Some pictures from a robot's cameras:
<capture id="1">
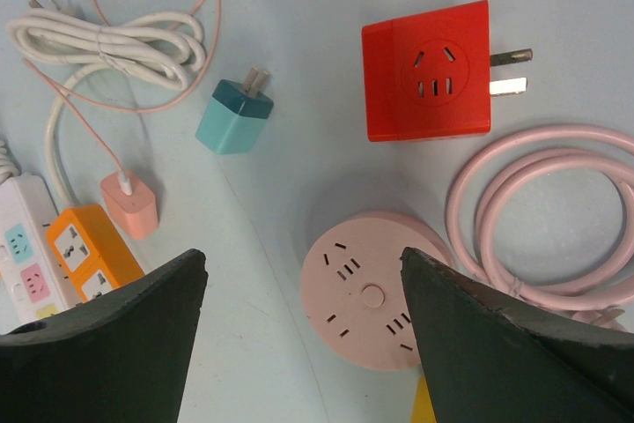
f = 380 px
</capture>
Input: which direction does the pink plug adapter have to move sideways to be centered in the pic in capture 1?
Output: right
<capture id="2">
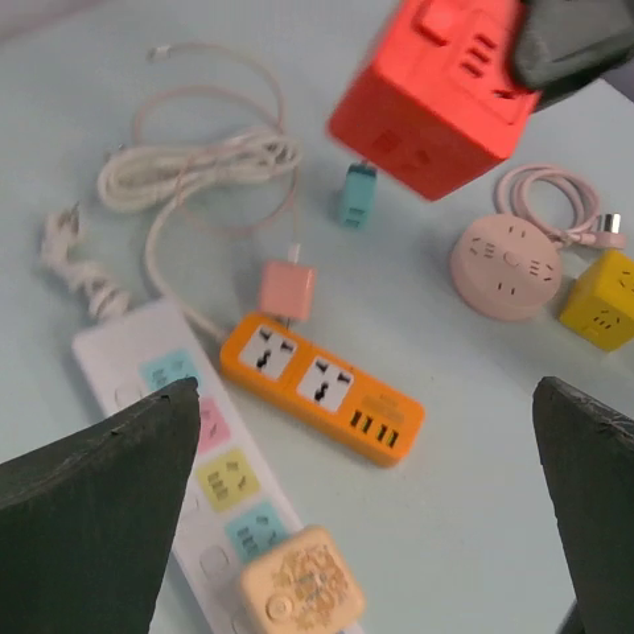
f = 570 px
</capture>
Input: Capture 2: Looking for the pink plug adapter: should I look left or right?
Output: right
